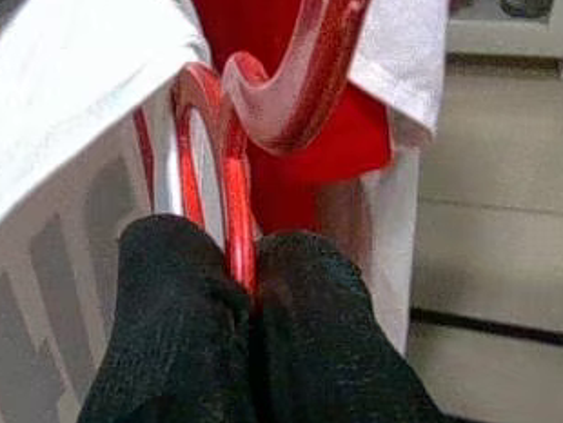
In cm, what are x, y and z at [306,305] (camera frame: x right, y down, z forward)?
(0.2, 0.9, 7.5)

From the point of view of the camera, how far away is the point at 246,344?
7.5 cm

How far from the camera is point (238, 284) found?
8.3cm

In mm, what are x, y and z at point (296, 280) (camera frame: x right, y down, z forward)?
(1, 7, 80)

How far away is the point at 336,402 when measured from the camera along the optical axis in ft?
0.208

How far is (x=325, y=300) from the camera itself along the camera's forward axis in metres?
0.075

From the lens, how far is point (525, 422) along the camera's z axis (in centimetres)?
91.2

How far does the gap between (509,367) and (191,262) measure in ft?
3.073

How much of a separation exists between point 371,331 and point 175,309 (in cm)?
1.9

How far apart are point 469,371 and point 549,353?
4.04 inches

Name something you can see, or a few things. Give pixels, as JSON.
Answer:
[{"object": "red hanger", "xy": [231, 195]}]

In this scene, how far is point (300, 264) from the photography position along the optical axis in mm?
83

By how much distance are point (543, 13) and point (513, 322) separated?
546 mm

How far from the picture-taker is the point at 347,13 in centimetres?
6.0

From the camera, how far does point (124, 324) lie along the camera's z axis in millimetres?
72
